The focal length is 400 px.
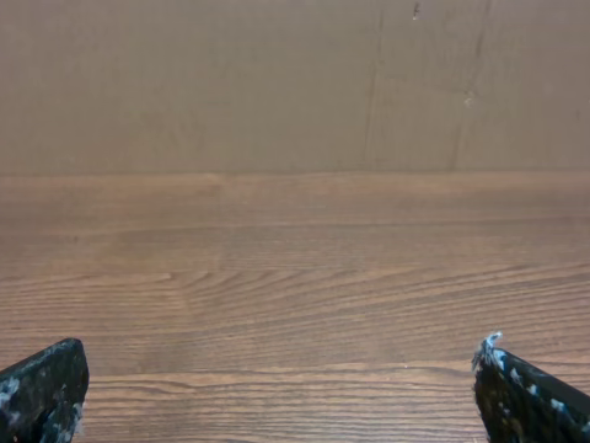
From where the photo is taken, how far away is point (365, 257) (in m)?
0.432

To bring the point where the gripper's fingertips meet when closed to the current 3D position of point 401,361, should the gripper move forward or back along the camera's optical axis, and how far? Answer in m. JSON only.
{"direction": "forward", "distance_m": 0.216}

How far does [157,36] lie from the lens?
52.6cm

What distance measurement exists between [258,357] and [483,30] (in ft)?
1.737

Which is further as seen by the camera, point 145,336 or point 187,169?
point 187,169

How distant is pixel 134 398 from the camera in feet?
0.906

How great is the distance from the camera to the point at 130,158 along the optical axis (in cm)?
60.2

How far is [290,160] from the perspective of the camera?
2.044 ft

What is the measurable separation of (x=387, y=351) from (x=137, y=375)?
0.193m

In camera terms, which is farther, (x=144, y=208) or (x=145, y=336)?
(x=144, y=208)

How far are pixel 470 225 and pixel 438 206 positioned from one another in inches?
2.23

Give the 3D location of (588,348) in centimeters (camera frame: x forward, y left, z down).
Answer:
(32.6, -23.9, 10.4)

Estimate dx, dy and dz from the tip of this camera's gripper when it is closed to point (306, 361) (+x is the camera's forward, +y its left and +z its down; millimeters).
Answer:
(213, -12, 74)

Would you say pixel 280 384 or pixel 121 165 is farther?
pixel 121 165

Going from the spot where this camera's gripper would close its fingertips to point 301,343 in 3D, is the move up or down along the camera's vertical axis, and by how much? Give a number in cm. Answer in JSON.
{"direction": "down", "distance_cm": 6.5}

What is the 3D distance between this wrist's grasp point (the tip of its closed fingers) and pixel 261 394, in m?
0.208

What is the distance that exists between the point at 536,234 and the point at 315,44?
373 millimetres

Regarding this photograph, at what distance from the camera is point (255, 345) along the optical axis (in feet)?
1.052

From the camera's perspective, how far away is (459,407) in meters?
0.276

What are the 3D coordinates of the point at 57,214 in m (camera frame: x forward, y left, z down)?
(0.498, 0.301, -0.009)

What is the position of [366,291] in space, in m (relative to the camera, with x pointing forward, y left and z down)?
(0.383, -0.068, 0.066)

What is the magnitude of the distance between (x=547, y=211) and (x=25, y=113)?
0.735m

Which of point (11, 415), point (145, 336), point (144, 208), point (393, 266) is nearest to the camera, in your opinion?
point (11, 415)

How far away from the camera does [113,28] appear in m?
0.518

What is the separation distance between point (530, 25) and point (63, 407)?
2.226ft

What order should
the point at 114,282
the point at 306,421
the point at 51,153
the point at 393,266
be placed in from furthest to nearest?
the point at 51,153 → the point at 393,266 → the point at 114,282 → the point at 306,421

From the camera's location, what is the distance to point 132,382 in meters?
0.287
